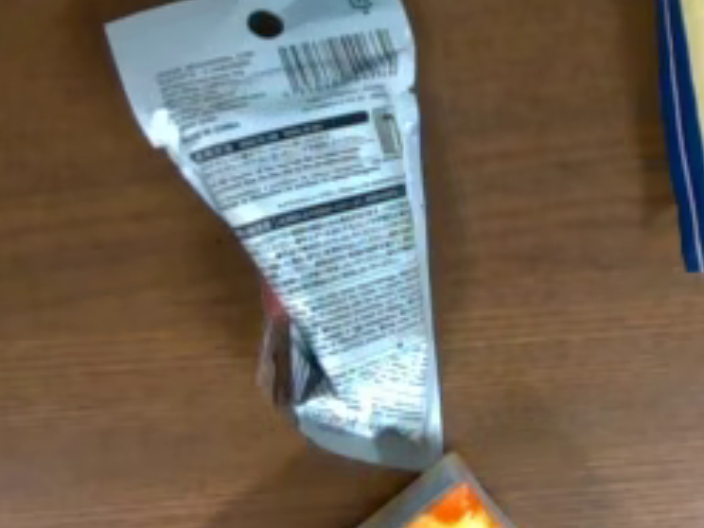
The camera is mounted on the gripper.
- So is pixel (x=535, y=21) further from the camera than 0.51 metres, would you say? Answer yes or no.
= no
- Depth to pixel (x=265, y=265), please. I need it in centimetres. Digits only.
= 23.3
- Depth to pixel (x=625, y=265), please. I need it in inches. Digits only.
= 10.4
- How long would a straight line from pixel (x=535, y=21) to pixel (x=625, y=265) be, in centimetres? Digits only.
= 7.6
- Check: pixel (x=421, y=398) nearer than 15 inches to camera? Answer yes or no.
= yes
